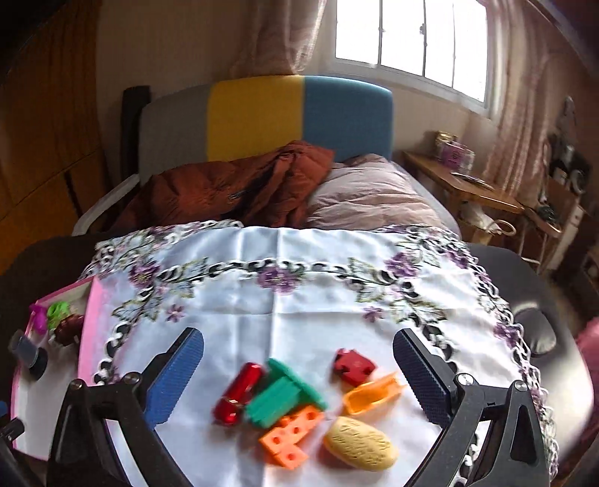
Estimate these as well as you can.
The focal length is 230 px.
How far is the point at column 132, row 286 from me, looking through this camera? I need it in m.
0.301
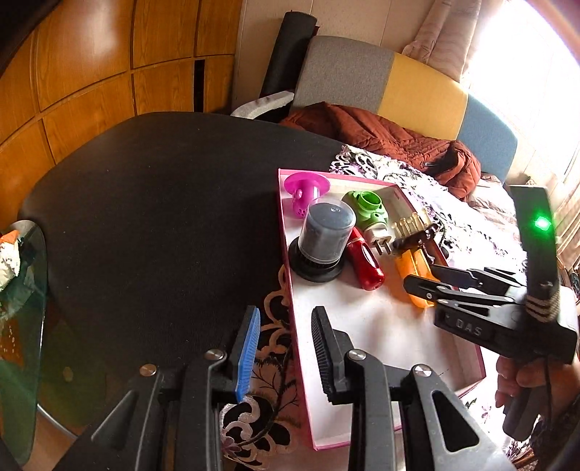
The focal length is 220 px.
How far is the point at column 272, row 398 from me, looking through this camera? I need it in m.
0.141
